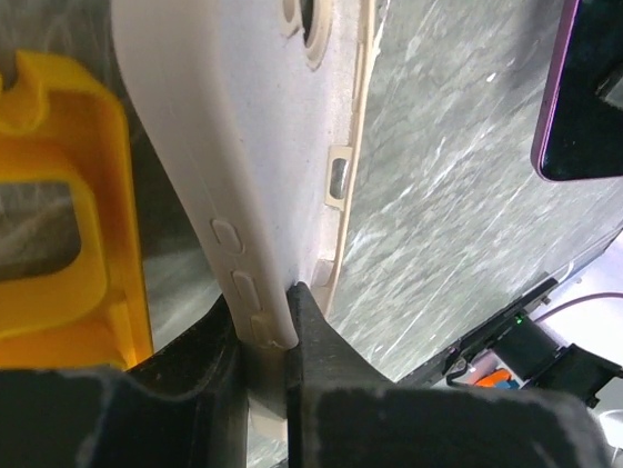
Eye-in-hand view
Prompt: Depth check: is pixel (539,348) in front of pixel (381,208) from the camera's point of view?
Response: No

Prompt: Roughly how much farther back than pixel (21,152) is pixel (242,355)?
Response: Approx. 2.5 cm

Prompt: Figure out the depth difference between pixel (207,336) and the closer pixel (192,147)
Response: Approx. 3.2 cm

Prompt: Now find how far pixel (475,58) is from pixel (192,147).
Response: Approx. 13.9 cm

